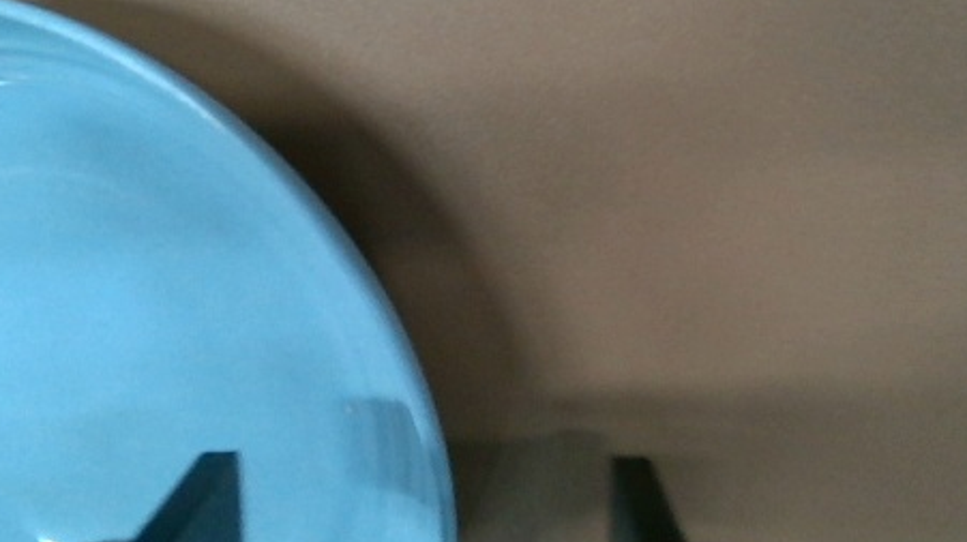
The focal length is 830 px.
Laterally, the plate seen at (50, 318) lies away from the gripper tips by 8.8cm to the left.
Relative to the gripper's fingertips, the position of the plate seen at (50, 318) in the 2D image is higher.
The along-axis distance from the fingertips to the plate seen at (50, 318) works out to 2.9cm.
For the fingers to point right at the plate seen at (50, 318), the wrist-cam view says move up.
